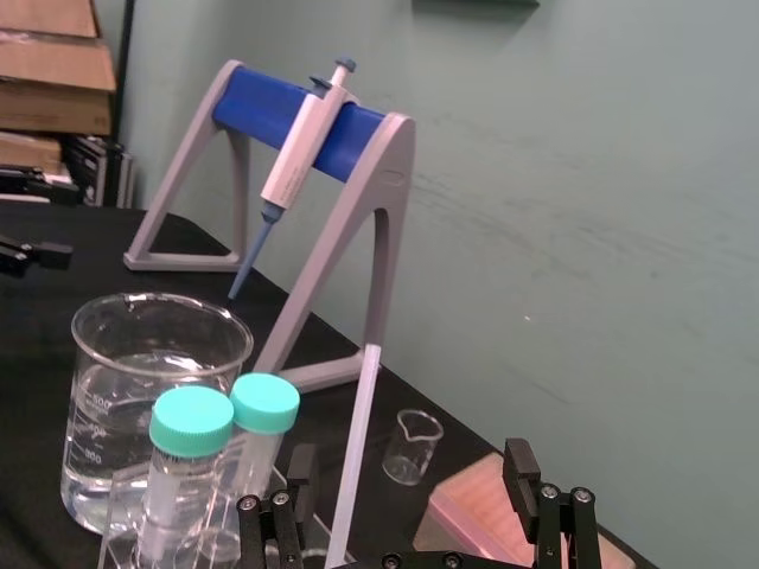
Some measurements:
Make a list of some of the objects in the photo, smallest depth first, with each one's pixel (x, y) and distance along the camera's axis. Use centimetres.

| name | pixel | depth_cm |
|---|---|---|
| white plastic stick | [337, 548] | 17.6 |
| glass beaker with water | [133, 349] | 28.3 |
| pink pipette tip box | [471, 512] | 30.3 |
| small glass beaker | [408, 455] | 37.7 |
| white micropipette | [320, 108] | 41.2 |
| cardboard box | [16, 149] | 145.0 |
| cardboard box | [48, 83] | 148.6 |

